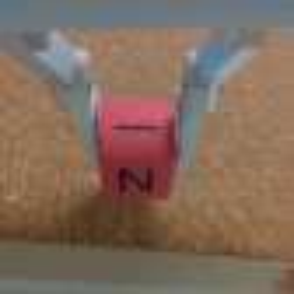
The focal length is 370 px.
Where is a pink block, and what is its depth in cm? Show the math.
Location: (138, 152)
Edge pixels: (99, 148), (173, 148)
Size in pixels = 173 - 99 = 74 px
True size ≈ 3.8 cm
Depth = focal length × true size / size in pixels = 370 × 3.8 / 74 = 19.0 cm
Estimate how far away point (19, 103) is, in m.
0.259
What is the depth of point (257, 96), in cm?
34.5
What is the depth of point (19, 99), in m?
0.262
